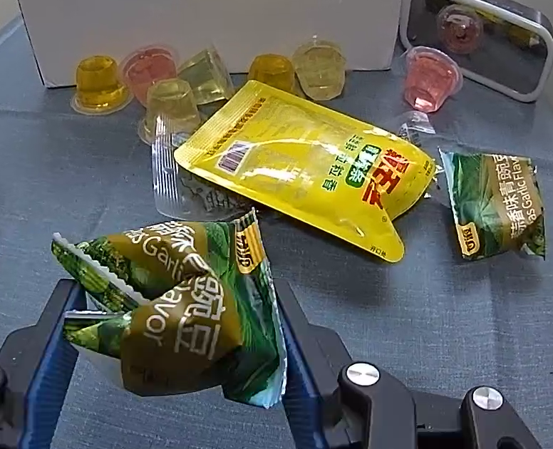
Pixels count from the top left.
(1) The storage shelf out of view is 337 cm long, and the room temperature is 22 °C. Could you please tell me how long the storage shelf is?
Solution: 337 cm
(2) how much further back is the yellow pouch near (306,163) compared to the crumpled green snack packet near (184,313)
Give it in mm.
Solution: approx. 131 mm
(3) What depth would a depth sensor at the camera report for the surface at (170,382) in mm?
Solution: approx. 90 mm
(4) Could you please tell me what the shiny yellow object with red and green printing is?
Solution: A yellow food pouch
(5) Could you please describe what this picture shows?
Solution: A robot gripper is at a green snack packet on a blue-grey cloth, with a yellow pouch, another green packet and several small colourful jelly-like cups nearby.
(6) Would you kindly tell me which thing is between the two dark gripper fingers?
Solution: A crumpled green and brown snack packet is between the gripper fingers.
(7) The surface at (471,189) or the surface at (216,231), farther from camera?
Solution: the surface at (471,189)
